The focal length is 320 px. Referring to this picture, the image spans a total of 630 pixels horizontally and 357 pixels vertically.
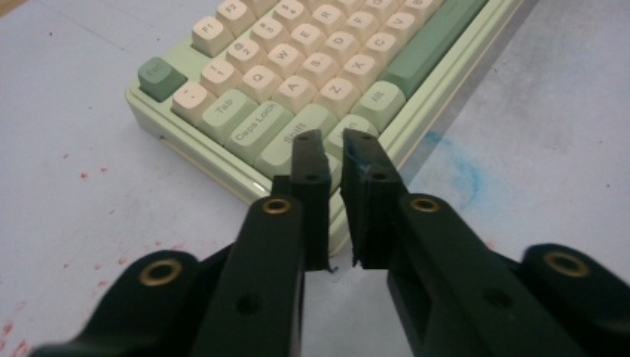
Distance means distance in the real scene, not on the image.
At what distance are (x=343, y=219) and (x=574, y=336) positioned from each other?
0.259 feet

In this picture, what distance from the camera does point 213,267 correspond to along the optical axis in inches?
2.63

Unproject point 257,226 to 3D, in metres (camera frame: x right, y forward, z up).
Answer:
(-0.012, 0.070, -0.010)

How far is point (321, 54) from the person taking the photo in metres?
0.164

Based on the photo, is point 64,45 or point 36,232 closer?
point 36,232

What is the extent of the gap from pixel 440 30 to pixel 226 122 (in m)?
0.118

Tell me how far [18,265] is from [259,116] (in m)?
0.145

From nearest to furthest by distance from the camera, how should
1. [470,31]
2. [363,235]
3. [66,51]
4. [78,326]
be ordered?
[363,235]
[78,326]
[470,31]
[66,51]

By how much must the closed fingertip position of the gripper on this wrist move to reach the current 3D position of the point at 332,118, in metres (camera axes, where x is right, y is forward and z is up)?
(0.003, 0.039, 0.023)

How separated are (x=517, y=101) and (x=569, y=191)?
5.4 centimetres

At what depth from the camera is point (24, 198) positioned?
184 millimetres

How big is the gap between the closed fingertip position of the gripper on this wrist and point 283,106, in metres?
0.060

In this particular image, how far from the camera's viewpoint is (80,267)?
157 millimetres

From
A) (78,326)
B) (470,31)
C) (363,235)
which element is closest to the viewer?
(363,235)

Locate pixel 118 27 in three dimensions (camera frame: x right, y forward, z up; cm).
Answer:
(-16.0, 26.0, 12.3)

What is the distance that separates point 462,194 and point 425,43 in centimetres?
7.7

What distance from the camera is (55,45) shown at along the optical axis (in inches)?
10.19

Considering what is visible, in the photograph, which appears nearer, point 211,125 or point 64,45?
point 211,125

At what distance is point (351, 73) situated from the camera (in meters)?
0.156

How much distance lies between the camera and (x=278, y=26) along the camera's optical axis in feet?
0.573

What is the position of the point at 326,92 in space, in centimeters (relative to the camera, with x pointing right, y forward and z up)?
(0.5, 15.2, 4.0)

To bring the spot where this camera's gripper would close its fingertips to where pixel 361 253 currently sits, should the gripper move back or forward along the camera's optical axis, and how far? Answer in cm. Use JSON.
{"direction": "back", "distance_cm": 1.9}

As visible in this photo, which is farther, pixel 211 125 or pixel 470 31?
pixel 470 31

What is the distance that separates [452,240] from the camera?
0.216 ft

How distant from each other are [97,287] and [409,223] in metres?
0.152

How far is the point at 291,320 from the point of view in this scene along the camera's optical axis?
4.9 cm

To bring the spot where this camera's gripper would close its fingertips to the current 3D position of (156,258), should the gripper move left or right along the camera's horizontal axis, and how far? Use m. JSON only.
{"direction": "left", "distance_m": 0.036}
